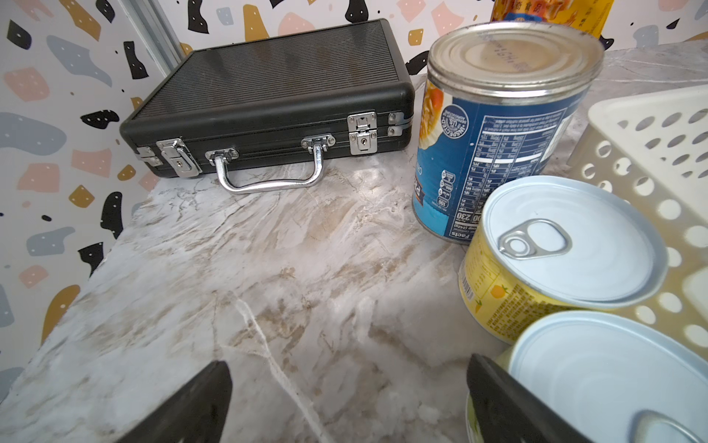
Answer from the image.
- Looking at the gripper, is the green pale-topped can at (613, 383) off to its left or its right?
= right
